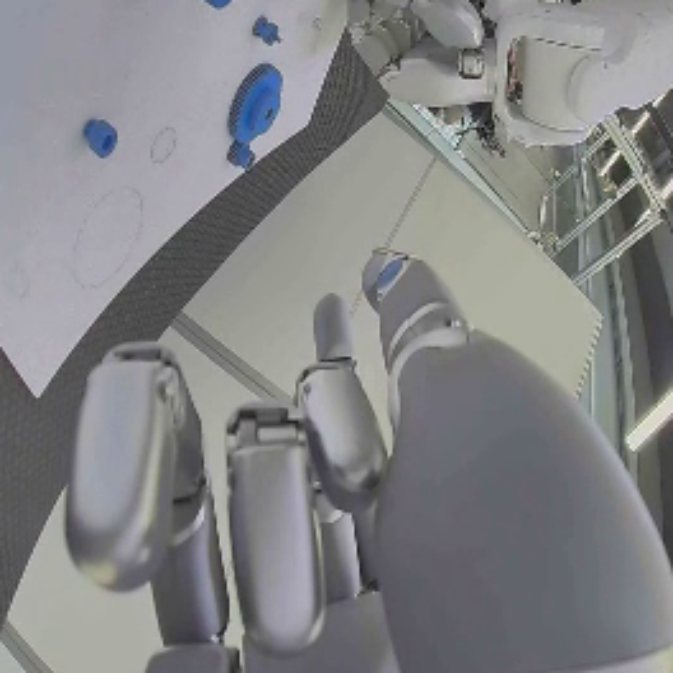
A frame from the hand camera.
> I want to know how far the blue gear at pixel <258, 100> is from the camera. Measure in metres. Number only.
0.283
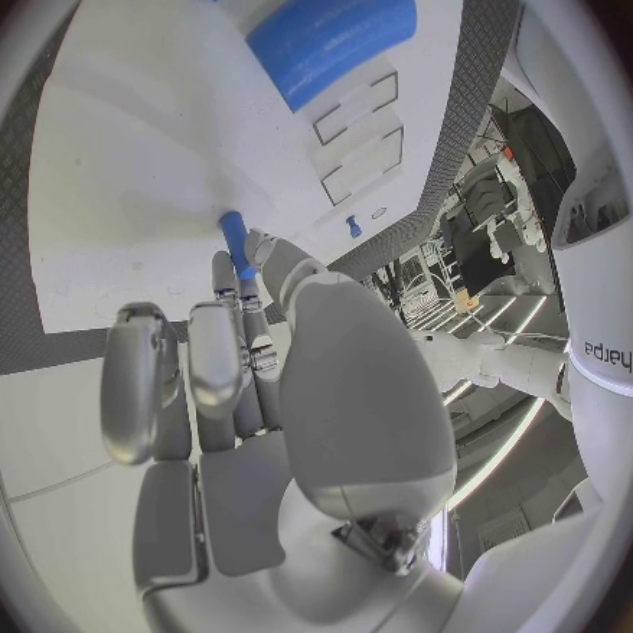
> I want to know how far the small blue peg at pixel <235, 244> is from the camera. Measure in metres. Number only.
0.121
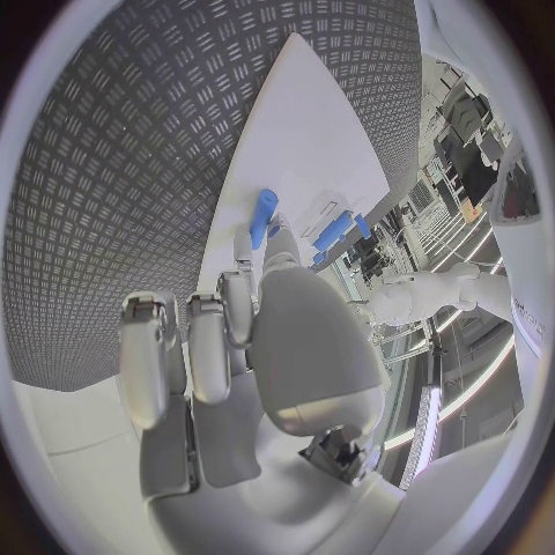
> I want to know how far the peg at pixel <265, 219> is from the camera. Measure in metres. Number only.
0.117
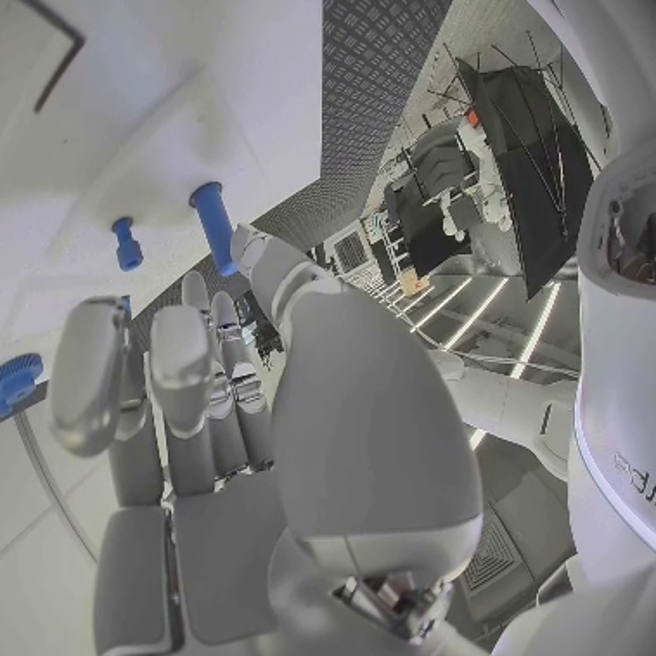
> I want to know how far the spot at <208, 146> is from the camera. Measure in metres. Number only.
0.084
